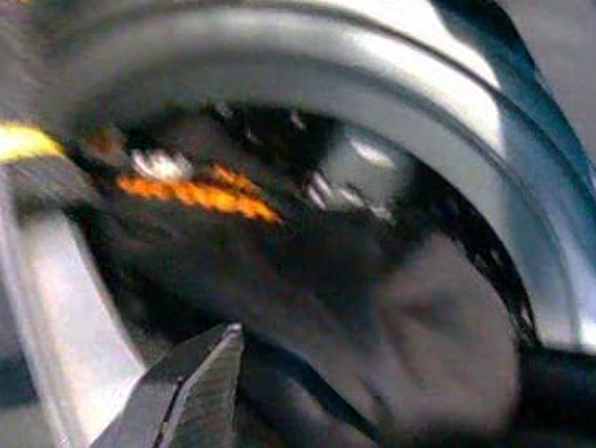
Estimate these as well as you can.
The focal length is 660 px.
How far is the point at (41, 282) from where the picture was taken?
A) 29.6cm
B) 17.9cm
C) 10.8cm
D) 48.8cm
B
Looking from the camera, how much further away is the point at (364, 131) than the point at (71, 342)?
A) 23.3cm
B) 37.6cm
B
Depth estimate for the point at (210, 198), please.
A) 89.6cm
B) 45.8cm
B
Which would the camera see as farther away: the point at (217, 398) or the point at (320, 175)?
A) the point at (320, 175)
B) the point at (217, 398)
A
What distance separates the point at (23, 159) from the camera?
A) 19.6cm
B) 5.3cm
C) 37.6cm
D) 10.2cm
A
